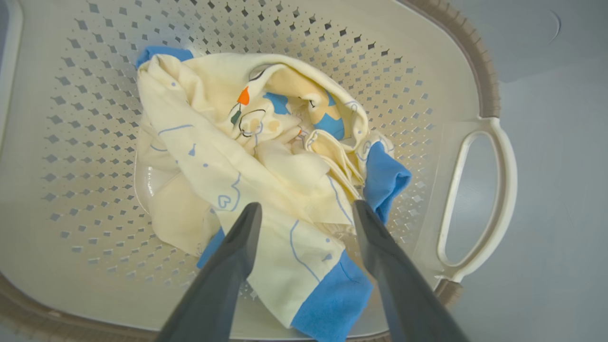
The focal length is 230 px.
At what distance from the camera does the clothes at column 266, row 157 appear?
Measured from the camera, the clothes at column 266, row 157 is 16.0 centimeters away.
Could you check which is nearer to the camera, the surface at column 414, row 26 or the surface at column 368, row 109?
Between the surface at column 414, row 26 and the surface at column 368, row 109, the lens is nearest to the surface at column 414, row 26.
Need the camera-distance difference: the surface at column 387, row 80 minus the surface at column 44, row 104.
In this image, the surface at column 387, row 80 is behind the surface at column 44, row 104 by roughly 7.4 centimeters.
